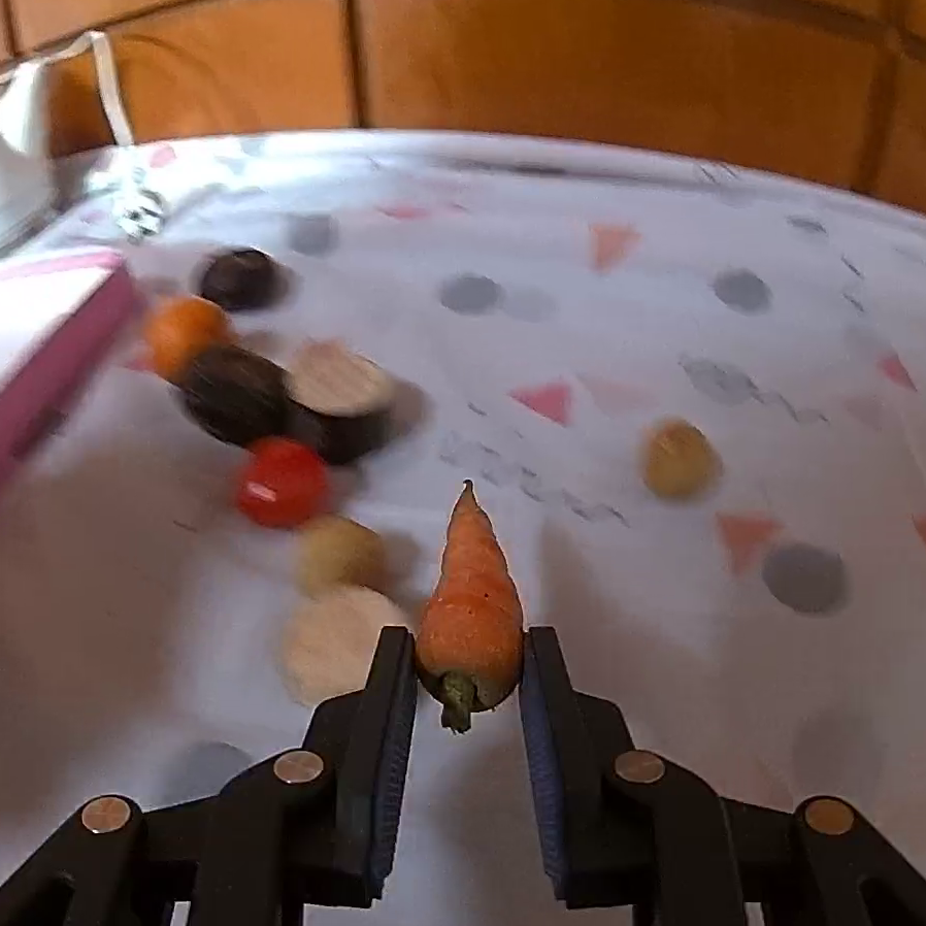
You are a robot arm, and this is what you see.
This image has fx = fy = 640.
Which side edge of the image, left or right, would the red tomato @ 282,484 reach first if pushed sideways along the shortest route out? left
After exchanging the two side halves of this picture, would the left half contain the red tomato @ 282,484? no
